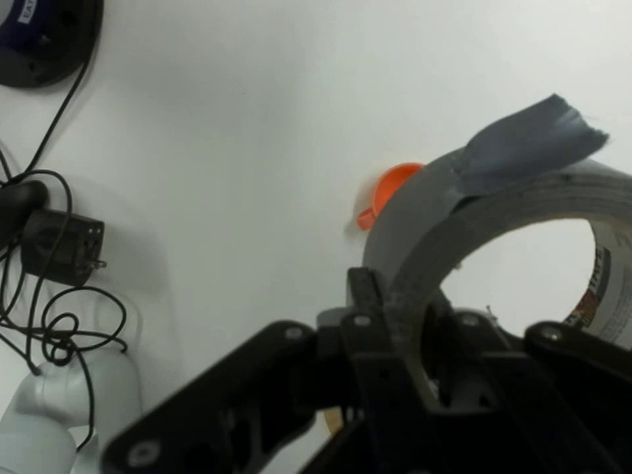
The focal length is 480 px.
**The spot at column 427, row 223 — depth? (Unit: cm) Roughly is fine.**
13 cm

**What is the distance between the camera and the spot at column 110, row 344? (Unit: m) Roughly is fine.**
0.49 m

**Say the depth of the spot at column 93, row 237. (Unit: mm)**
440 mm

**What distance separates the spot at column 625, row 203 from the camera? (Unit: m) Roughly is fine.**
0.13 m

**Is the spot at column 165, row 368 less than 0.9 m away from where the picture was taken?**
Yep

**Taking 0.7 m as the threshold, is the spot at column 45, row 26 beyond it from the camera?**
Nope

